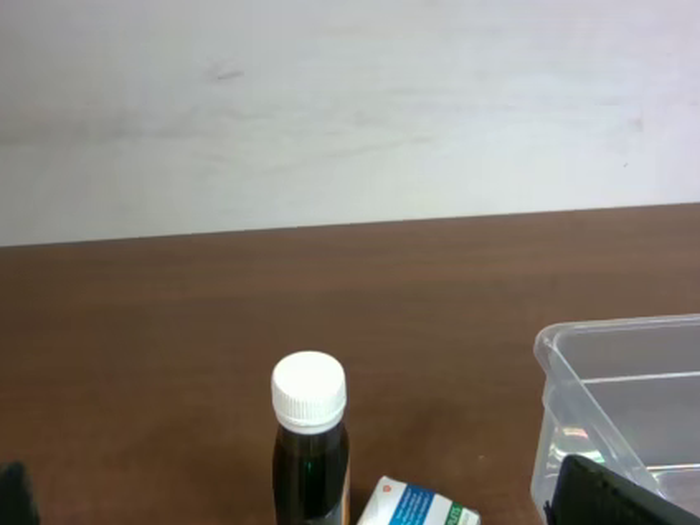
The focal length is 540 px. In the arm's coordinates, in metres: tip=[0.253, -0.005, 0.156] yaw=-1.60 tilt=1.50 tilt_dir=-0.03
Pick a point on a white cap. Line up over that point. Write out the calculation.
White cap: pixel (309, 392)
Going straight down, the gripper lands: below the image
Gap right in the image ≈ 0.003 m
Gap up in the image ≈ 0.096 m
Image right, in the arm's axes = (cos(yaw), sin(yaw)) = (cos(-1.60), sin(-1.60)) = (-0.029, -1.000)
Image up, in the arm's axes = (-sin(yaw), cos(yaw)) = (1.000, -0.029)
Move = gap right · image right + gap up · image up = 0.003 · (-0.029, -1.000) + 0.096 · (1.000, -0.029) = (0.096, -0.006) m
Goal = tip + move = (0.253, -0.005) + (0.096, -0.006) = (0.349, -0.011) m
Length of the move = √(0.096² + (-0.006)²) = 0.096 m
Lined up before the move (within 0.02 m)? 0.096 ≥ 0.02, so no
